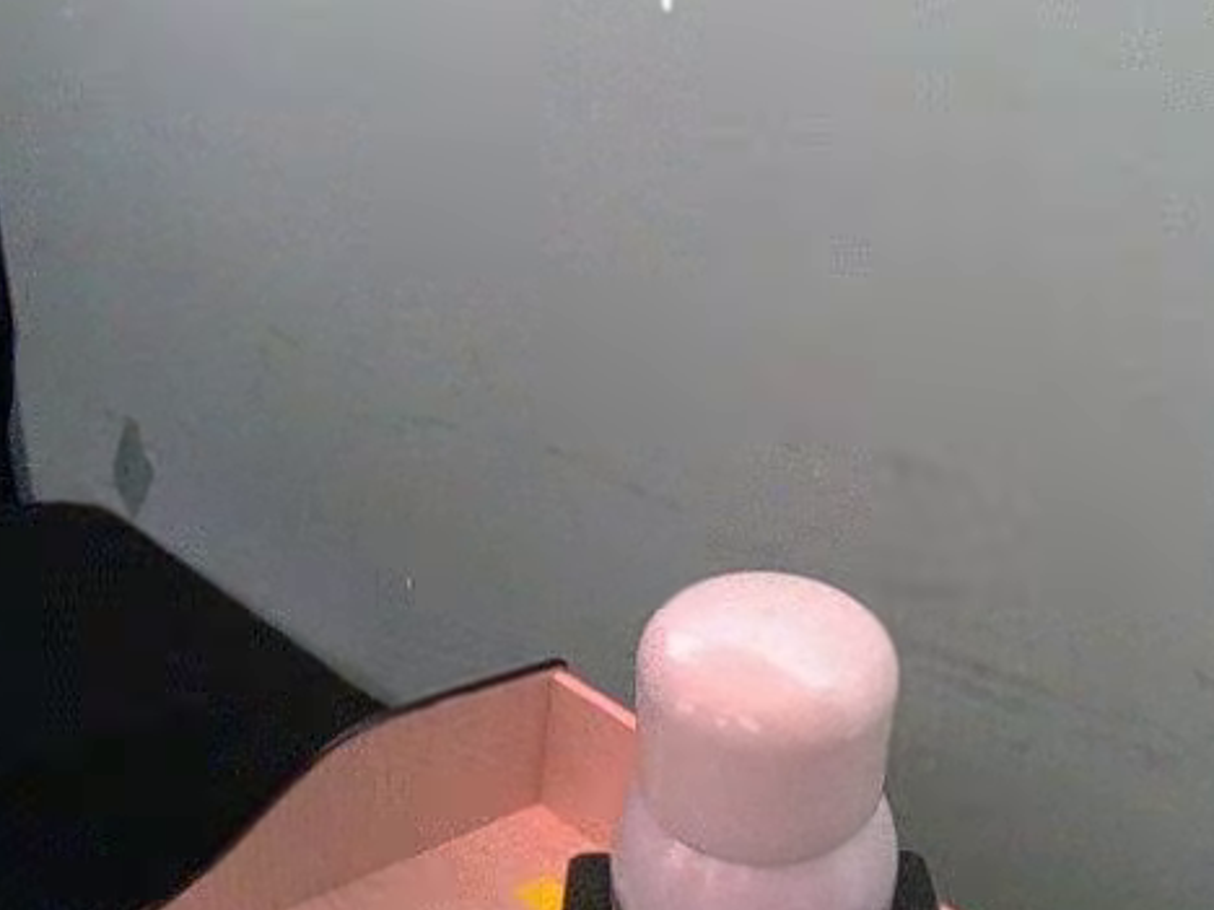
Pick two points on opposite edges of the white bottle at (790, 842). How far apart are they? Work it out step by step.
Actual size ≈ 3.8 cm
Opposite edges: (616, 842), (896, 842)
Size in pixels = 896 − 616 = 280 px
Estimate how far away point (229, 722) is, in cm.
54.5
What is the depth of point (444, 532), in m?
0.517
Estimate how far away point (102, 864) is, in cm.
43.1
